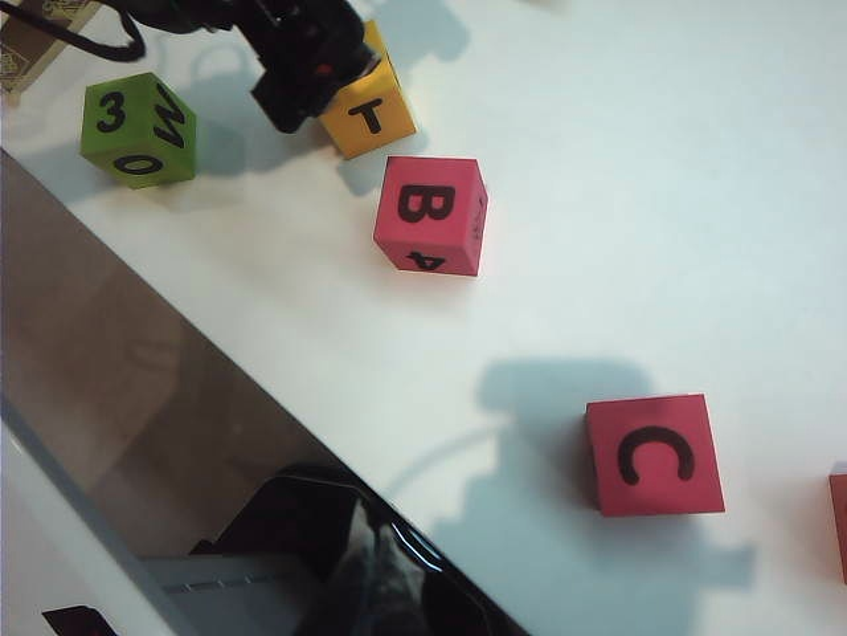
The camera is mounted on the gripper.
L/R offset to the magenta-red cube near 433,202 from the tips? Give it in millimetres.
right 5

If the gripper moves 200 millimetres in the direction it points, is it still short of the yellow block near 365,115, or not? Return a boolean.
True

Hey, is the lime-green cube near 139,129 within 800 millimetres of your fingertips right now? Return a boolean.
True

how far do I still have to push forward to be even with the magenta-red cube near 433,202
Give it in millimetres. Digits only.
245

How far apart sideways are the gripper tips and the yellow block near 365,115, and in what direction? Give it in millimetres.
left 37

